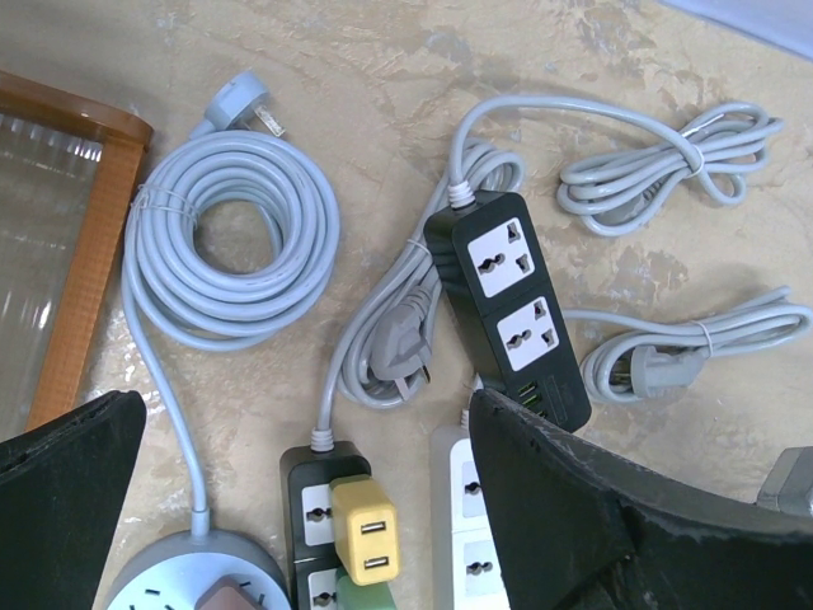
Which side of the black power strip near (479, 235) do I put my fingers on to slide it farther from the gripper, left or right, in the camera view? Answer: left
Turn the image upside down: which of the yellow plug or the black power strip would now appear lower? Answer: the black power strip
